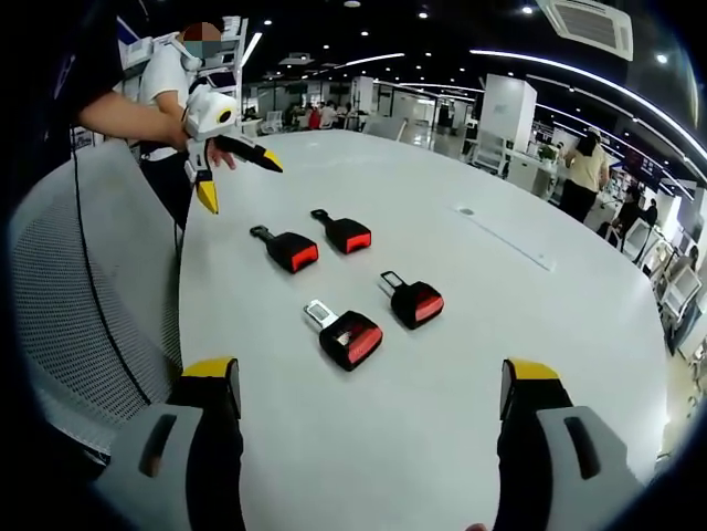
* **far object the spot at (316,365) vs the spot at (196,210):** The spot at (196,210).
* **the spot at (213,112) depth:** 23.3 cm.
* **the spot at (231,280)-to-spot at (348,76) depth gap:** 522.4 cm.
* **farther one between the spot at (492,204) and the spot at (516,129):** The spot at (516,129).
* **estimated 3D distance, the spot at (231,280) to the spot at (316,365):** 18.0 cm.
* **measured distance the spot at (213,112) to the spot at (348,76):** 767.1 cm.
